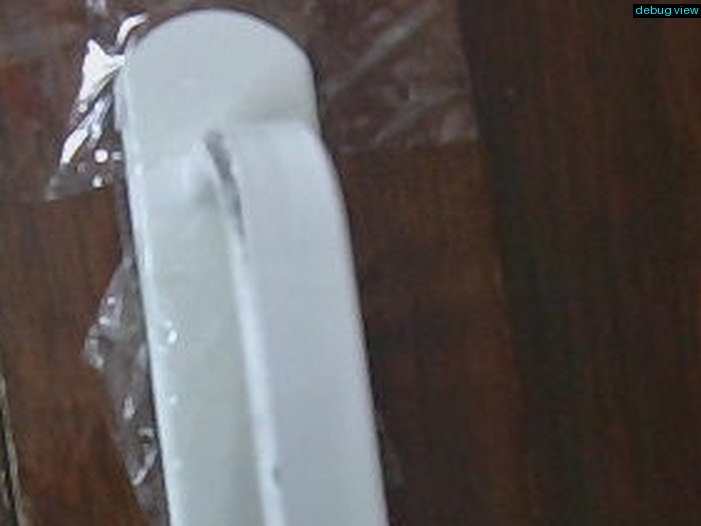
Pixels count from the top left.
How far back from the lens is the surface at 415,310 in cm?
The surface at 415,310 sits about 18.6 cm away.
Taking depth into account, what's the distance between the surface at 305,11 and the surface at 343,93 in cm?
Roughly 1.4 cm in a straight line.
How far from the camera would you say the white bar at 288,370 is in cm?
13.6 cm or so.
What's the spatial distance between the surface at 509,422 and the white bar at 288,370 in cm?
Somewhere around 6.3 cm.
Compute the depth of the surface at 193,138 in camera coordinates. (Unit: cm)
16.3 cm, roughly.
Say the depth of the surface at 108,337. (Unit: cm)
17.4 cm or so.
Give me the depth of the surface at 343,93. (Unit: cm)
The camera is 18.8 cm from the surface at 343,93.
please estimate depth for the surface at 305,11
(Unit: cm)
18.9 cm, roughly.
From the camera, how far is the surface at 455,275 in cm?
Somewhere near 18.9 cm.
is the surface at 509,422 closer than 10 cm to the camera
no
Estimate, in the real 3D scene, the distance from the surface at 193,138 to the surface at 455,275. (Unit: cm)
They're about 5.0 cm apart.
